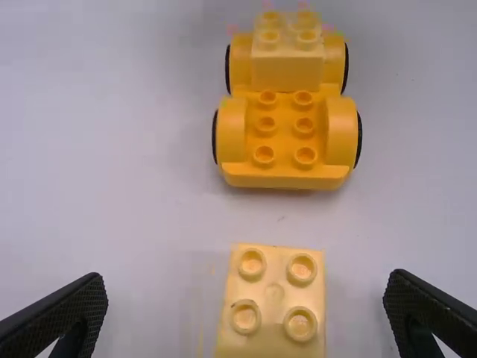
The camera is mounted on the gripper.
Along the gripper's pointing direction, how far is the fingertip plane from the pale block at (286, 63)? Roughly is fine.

The pale block at (286, 63) is 0.07 m ahead.

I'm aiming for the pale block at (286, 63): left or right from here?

right

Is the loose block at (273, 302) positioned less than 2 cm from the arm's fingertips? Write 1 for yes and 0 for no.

1

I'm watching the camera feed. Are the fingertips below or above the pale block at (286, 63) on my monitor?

In the camera image, the fingertips are below the pale block at (286, 63).

